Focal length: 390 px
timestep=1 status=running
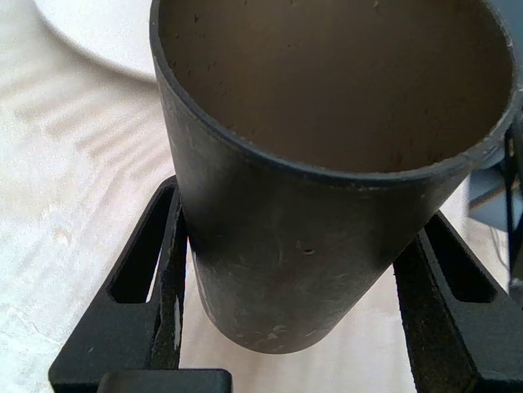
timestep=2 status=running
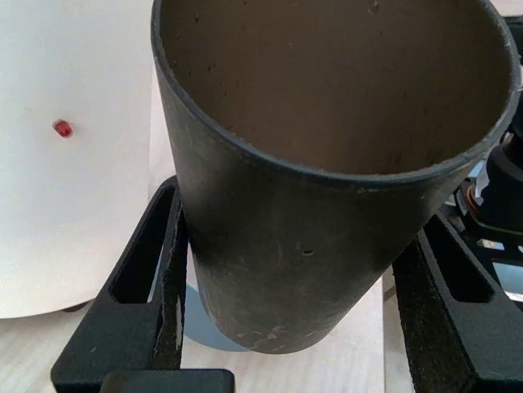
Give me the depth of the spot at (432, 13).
Approx. 12.0 centimeters.
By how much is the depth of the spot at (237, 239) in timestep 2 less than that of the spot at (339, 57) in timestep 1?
4.4 centimeters.
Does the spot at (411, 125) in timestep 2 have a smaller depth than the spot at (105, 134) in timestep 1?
Yes.
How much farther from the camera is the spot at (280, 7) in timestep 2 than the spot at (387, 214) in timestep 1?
5.4 centimeters.
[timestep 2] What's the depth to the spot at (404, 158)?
Approx. 14.1 centimeters.
